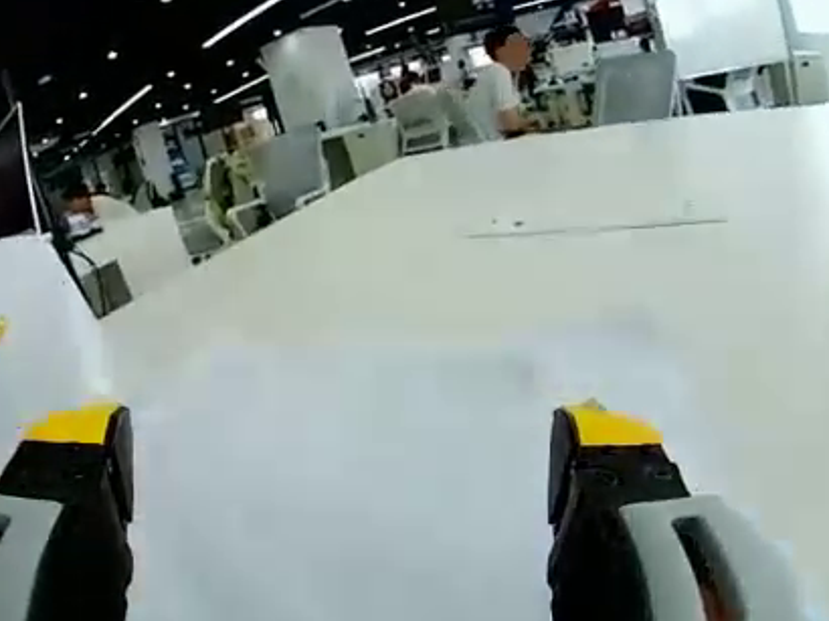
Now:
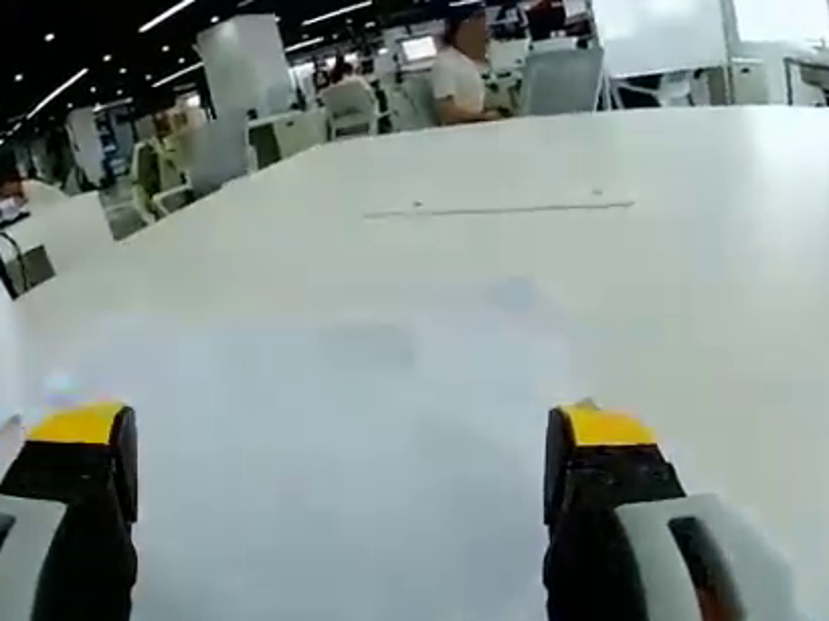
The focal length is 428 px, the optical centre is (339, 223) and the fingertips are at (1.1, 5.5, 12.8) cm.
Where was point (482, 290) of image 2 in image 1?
[582, 317]
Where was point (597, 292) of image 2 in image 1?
[692, 318]
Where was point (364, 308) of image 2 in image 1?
[468, 341]
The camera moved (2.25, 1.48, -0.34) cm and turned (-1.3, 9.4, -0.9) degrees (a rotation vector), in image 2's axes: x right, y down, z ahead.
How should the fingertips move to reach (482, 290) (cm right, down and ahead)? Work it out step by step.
Same point in image 1: (582, 317)
Lens distortion: too large to triangulate
Depth by eye ≈ 27.6 cm
Right of the camera ≈ 9.6 cm
Down from the camera ≈ 4.5 cm
From the fingertips = (right, down, depth) − fingertips = (9.6, 4.5, 27.6) − (1.1, 5.5, 12.8) = (8.5, -1.0, 14.8) cm
Would closing now pinch that exact spot? no
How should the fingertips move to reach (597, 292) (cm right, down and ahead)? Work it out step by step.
Same point in image 1: (692, 318)
Lens distortion: too large to triangulate
Depth by eye ≈ 23.1 cm
Right of the camera ≈ 16.2 cm
Down from the camera ≈ 4.3 cm
From the fingertips = (right, down, depth) − fingertips = (16.2, 4.3, 23.1) − (1.1, 5.5, 12.8) = (15.1, -1.2, 10.3) cm
Would closing now pinch that exact spot? no
